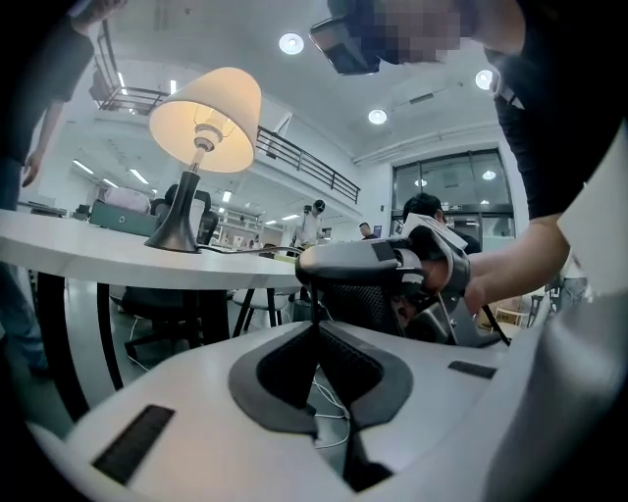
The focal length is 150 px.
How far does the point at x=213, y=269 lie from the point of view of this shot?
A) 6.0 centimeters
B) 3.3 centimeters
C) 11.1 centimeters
C
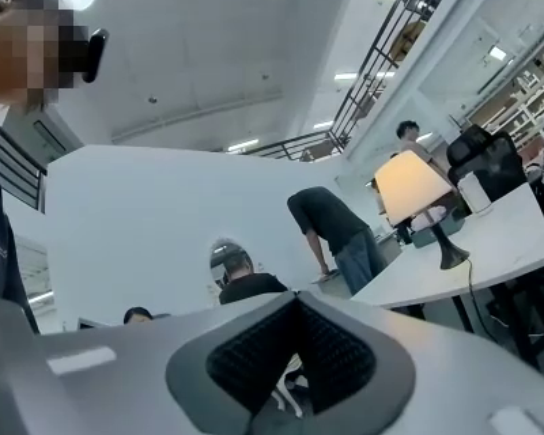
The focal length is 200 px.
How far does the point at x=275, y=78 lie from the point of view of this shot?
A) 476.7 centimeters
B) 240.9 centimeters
A
